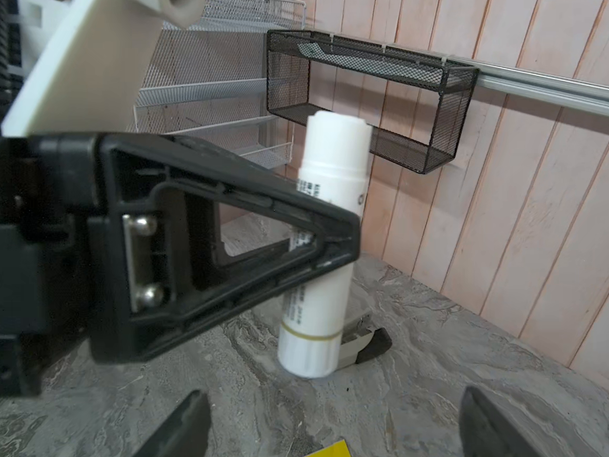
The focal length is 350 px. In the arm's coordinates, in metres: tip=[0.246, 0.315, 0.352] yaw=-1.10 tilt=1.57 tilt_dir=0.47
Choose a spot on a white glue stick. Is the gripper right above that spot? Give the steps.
White glue stick: pixel (337, 136)
Going straight down, the gripper lands: below the image
Gap right in the image ≈ -0.002 m
Gap up in the image ≈ 0.056 m
Image right, in the arm's axes = (cos(yaw), sin(yaw)) = (cos(-1.10), sin(-1.10)) = (0.454, -0.891)
Image up, in the arm's axes = (-sin(yaw), cos(yaw)) = (0.891, 0.454)
Move = gap right × image right + gap up × image up = -0.002 × (0.454, -0.891) + 0.056 × (0.891, 0.454) = (0.049, 0.027) m
Target = tip + move = (0.246, 0.315) + (0.049, 0.027) = (0.295, 0.342) m
Distance to move = √(0.049² + 0.027²) = 0.056 m
Lined up (within 0.02 m)? 0.056 ≥ 0.02, so no
